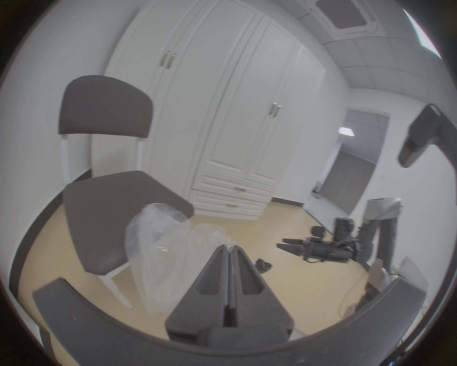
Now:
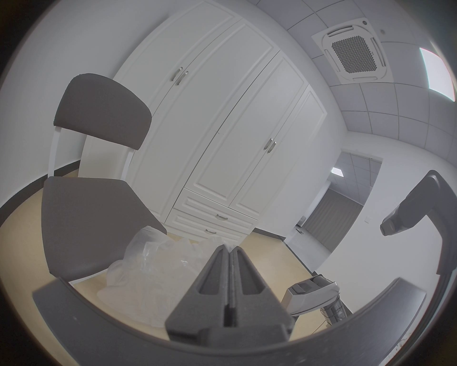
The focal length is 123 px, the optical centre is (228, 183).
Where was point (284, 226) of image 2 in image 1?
[300, 192]
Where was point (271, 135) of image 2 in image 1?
[273, 99]
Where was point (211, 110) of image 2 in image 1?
[209, 85]
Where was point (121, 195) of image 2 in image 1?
[142, 183]
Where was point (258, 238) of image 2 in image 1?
[277, 206]
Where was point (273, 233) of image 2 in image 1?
[291, 201]
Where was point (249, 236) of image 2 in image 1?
[269, 205]
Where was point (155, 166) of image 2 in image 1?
[165, 152]
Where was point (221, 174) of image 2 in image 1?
[232, 146]
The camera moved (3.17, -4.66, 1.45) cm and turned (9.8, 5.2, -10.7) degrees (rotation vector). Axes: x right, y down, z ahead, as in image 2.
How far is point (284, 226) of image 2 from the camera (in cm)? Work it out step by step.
Same point in image 1: (300, 192)
Lens distortion: too large to triangulate
Estimated depth ≈ 222.3 cm
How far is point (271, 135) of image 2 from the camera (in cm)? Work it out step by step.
Same point in image 1: (273, 99)
Lens distortion: too large to triangulate
Estimated depth ≈ 88.9 cm
